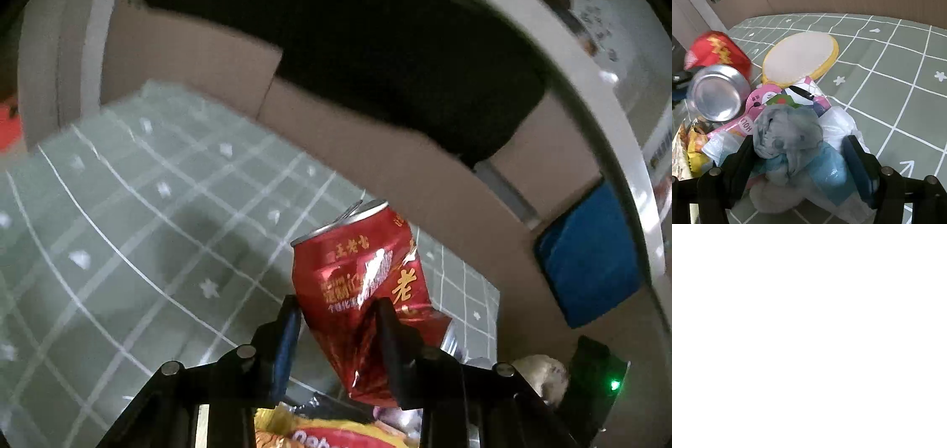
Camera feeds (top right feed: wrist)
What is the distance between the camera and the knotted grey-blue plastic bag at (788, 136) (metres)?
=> 0.099 metres
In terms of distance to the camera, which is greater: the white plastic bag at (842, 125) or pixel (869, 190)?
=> the white plastic bag at (842, 125)
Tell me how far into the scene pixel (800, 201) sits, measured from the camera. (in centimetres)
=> 11.0 centimetres
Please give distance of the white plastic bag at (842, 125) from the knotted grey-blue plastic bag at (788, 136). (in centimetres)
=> 4.0 centimetres
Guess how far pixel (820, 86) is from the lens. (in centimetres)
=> 17.3 centimetres
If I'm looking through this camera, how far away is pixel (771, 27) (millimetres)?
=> 319 millimetres
